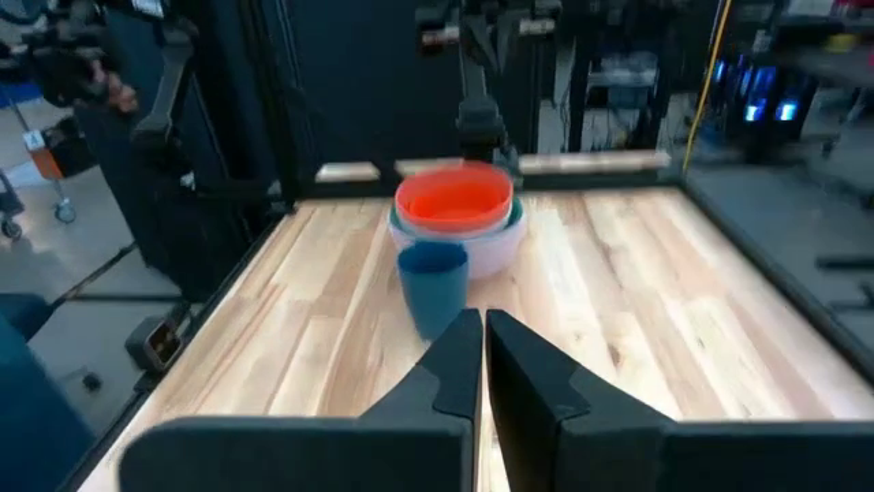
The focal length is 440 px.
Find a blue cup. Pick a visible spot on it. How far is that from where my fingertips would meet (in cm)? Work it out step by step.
Where the fingertips would meet: pixel (482, 325), depth: about 10.9 cm
Blue cup: pixel (432, 261), depth: about 50.2 cm
Forward = object depth - fingertip depth = 50.2 - 10.9 = 39.3 cm
Right of the fingertips: about -1.8 cm
Down from the fingertips: about -0.5 cm
Total distance = sqrt(forward^2 + right^2 + down^2) = sqrt(39.3^2 + (-1.8)^2 + (-0.5)^2) = 39.3 cm
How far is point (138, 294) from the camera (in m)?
2.328
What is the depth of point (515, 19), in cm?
54.2
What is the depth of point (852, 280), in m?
2.085
